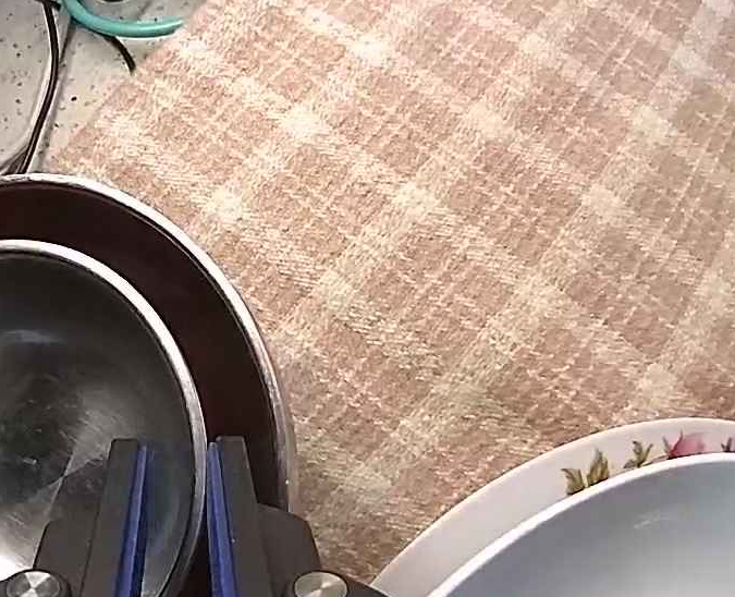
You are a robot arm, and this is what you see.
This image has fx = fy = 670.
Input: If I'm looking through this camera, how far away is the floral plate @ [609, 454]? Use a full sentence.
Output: Looking through the camera, the floral plate @ [609, 454] is about 16.9 cm away.
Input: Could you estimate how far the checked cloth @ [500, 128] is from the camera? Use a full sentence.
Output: The distance between the lens and the checked cloth @ [500, 128] is 22.3 cm.
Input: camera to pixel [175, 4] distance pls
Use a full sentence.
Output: The camera sees pixel [175, 4] at a depth of 28.7 cm.
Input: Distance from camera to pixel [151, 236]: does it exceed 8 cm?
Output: yes
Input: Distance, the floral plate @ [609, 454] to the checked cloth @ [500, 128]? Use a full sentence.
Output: The direct distance between the floral plate @ [609, 454] and the checked cloth @ [500, 128] works out to 11.3 cm.
